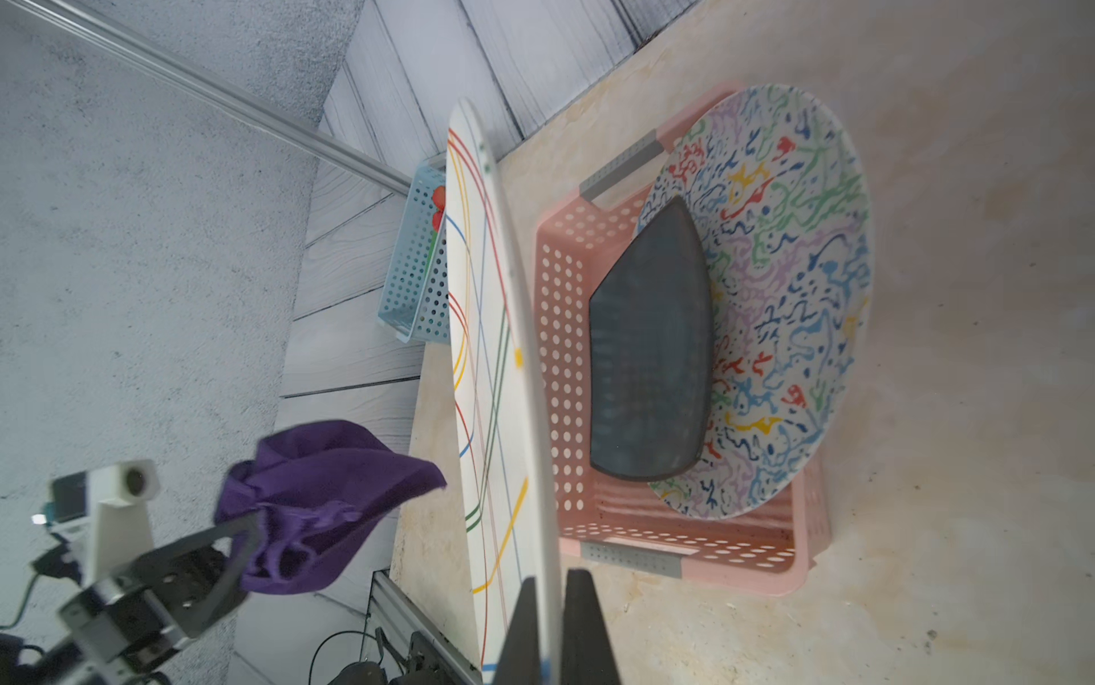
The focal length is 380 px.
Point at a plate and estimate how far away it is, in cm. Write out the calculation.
Location: (762, 169)
Opposite edges: (745, 90), (770, 498)
Apparent span = √((770 - 745)² + (498 - 90)²) = 409 px
Physical span ≈ 20.3 cm
Distance from the camera = focal length × physical span / apparent span = 380 × 20.3 / 409 = 18.9 cm
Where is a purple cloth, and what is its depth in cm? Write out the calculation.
Location: (325, 479)
Opposite edges: (263, 439), (358, 549)
Apparent span = √((358 - 263)² + (549 - 439)²) = 145 px
Physical span ≈ 11.5 cm
Distance from the camera = focal length × physical span / apparent span = 380 × 11.5 / 145 = 30.1 cm
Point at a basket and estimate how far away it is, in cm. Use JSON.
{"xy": [420, 250], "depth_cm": 73.1}
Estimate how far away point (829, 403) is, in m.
0.158
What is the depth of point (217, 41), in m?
0.506
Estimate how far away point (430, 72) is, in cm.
52.8
